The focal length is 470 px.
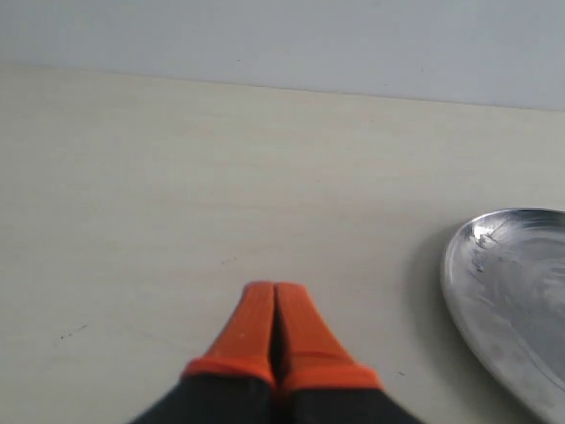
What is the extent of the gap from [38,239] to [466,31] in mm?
555

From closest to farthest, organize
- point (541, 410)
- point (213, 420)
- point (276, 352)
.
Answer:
point (213, 420)
point (276, 352)
point (541, 410)

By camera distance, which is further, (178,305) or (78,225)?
(78,225)

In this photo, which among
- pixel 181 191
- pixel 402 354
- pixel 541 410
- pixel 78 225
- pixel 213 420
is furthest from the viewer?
pixel 181 191

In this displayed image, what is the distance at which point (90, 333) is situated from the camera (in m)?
0.312

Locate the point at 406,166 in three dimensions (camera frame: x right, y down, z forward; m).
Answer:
(0.136, -0.050, 0.523)

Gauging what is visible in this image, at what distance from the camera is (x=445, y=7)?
59.6cm

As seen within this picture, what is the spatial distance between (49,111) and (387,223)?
1.299 ft

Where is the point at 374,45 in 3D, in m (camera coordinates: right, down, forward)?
(0.122, -0.219, 0.624)

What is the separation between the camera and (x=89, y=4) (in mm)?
575

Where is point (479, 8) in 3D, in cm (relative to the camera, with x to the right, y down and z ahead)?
(24.7, -25.6, 59.9)

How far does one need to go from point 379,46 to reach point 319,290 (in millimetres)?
395

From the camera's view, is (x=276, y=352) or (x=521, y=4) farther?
(x=521, y=4)

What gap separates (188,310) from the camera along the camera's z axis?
0.335 metres

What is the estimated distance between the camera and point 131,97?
0.592m

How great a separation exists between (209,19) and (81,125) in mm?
208

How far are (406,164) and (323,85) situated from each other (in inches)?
7.76

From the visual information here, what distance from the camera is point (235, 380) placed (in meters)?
0.075

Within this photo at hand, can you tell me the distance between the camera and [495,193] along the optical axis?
49.8cm

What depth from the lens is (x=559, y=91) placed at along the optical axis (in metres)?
0.675

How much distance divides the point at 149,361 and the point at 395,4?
0.508 meters

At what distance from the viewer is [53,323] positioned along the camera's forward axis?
0.315 meters

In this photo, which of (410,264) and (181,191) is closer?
(410,264)
